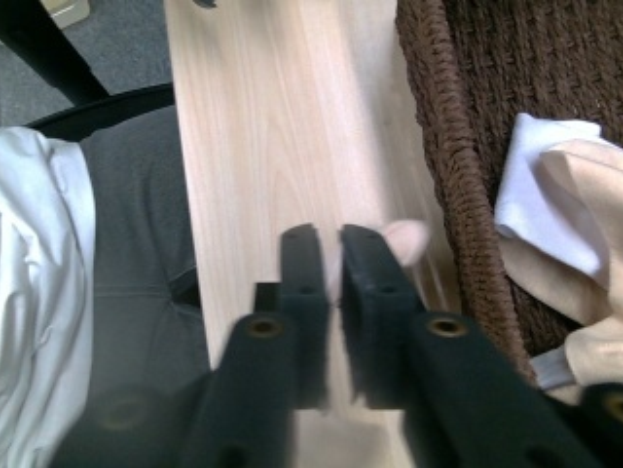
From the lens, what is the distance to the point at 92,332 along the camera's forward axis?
1.188ft

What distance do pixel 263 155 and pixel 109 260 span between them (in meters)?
0.190

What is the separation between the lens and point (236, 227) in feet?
0.973

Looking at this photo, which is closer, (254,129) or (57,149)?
(254,129)

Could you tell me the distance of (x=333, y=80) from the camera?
0.989ft

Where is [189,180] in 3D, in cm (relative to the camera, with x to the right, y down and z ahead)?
(-9.0, -4.0, 30.9)

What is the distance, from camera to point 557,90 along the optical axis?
0.268 metres

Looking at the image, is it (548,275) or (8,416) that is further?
(8,416)

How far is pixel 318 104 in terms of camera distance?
30.1 cm

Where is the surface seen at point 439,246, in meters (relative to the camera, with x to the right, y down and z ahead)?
(0.079, 0.008, 0.269)

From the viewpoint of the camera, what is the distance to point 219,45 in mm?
324

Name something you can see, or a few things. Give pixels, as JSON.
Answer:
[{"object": "pinkish-beige cloth", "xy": [405, 238]}]

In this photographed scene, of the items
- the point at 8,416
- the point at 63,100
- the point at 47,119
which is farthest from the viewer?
the point at 63,100

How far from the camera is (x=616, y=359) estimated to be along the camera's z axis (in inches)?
7.47

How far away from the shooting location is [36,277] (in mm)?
322

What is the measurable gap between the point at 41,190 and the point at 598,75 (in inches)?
17.11

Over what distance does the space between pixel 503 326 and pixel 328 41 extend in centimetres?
23.7
